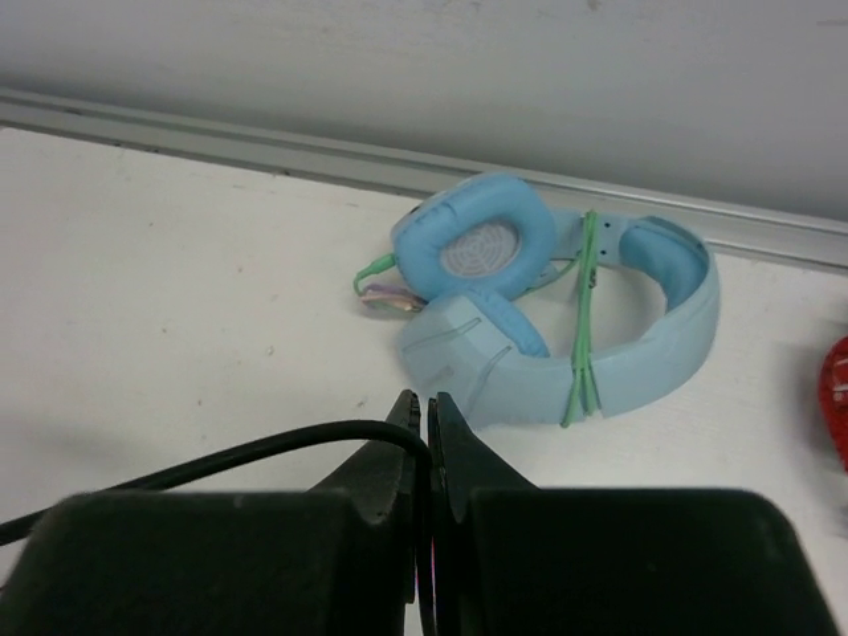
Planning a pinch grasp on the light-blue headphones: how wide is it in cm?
21.7cm
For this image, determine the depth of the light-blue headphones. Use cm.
37.3cm
